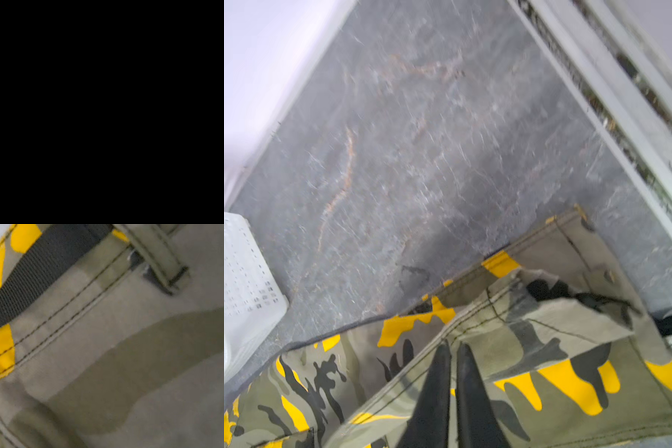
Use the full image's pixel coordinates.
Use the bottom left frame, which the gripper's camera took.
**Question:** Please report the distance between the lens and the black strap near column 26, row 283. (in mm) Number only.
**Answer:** 101

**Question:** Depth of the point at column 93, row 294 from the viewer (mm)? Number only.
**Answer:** 104

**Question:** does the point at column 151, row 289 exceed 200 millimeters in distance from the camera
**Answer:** no

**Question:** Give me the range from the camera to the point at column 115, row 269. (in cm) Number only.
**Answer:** 10

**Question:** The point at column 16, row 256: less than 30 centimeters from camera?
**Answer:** yes

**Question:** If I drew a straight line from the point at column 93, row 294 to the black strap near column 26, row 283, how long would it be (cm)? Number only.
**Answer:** 3

